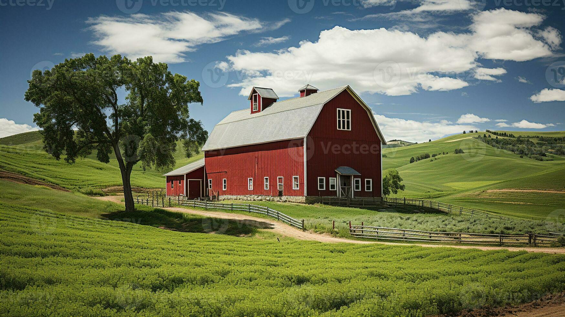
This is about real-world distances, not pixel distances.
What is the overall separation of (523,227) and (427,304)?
59.7ft

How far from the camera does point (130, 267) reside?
46.2 ft

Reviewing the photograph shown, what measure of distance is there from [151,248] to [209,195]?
31842 millimetres

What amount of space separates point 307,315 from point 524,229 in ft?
67.6

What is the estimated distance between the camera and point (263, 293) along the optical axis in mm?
12031

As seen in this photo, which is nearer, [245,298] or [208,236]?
[245,298]

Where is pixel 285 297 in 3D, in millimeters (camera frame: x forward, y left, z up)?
(11625, -93, -3999)

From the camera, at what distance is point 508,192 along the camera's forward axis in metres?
64.7

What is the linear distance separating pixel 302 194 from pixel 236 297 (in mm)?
26489

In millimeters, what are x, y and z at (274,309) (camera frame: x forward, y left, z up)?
(10812, 225, -4040)

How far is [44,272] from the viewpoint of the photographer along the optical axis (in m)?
12.0

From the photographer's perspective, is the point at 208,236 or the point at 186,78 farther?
the point at 186,78

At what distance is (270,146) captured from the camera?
41250mm

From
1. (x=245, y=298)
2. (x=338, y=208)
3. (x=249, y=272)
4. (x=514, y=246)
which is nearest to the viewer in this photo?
(x=245, y=298)

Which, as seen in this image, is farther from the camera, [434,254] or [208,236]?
[208,236]

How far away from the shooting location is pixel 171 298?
1113 cm

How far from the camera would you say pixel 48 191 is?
37.2 metres

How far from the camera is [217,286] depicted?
501 inches

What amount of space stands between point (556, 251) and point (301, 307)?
15.4m

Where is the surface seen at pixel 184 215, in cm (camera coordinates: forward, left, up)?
(3350, 810, -471)

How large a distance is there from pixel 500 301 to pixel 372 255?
6.77m

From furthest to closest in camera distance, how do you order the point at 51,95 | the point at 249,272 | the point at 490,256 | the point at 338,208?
the point at 338,208 > the point at 51,95 > the point at 490,256 > the point at 249,272

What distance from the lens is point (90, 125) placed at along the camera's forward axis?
31.9 meters
